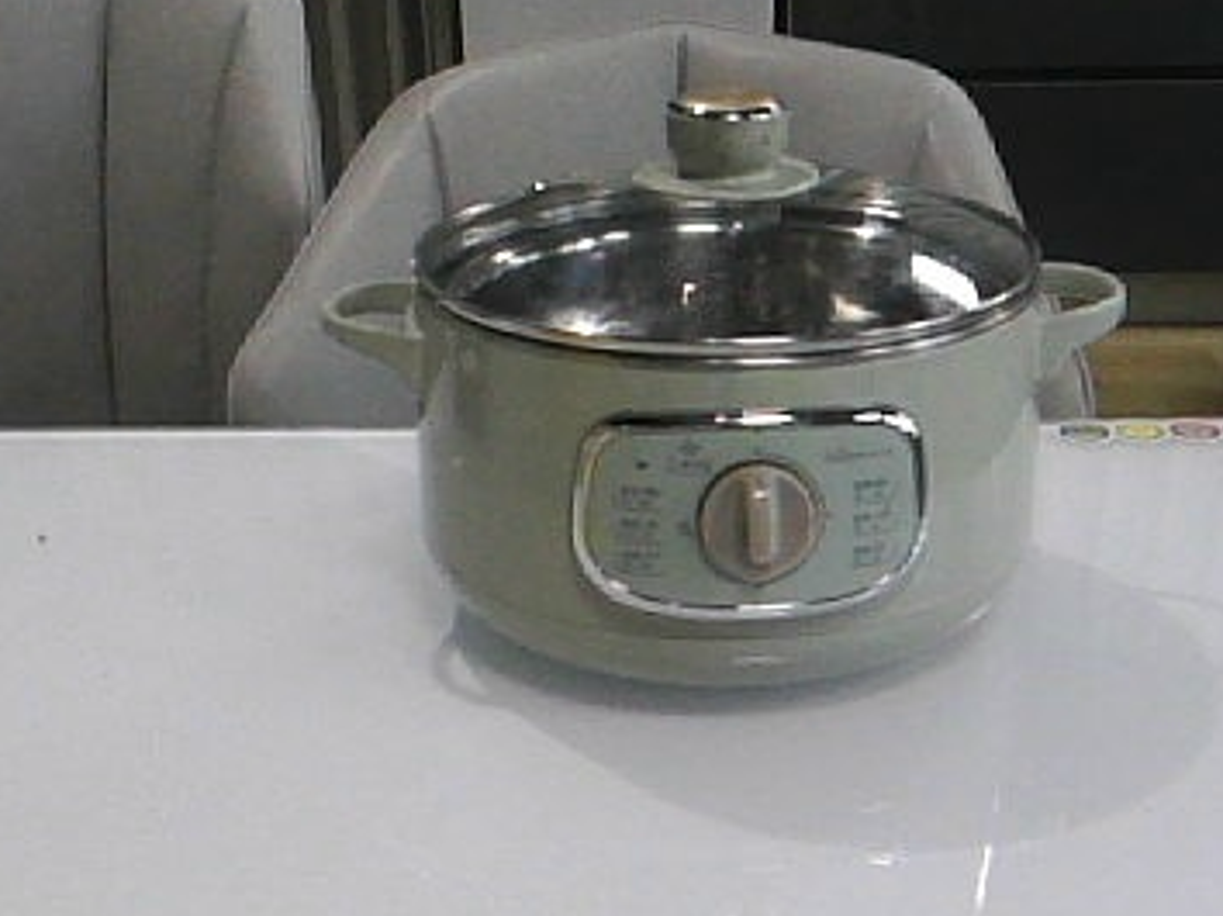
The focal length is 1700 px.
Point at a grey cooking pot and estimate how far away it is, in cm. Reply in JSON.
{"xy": [730, 381], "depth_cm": 55.5}
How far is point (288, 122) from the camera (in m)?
1.352
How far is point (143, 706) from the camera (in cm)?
63.3
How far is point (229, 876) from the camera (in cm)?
53.9
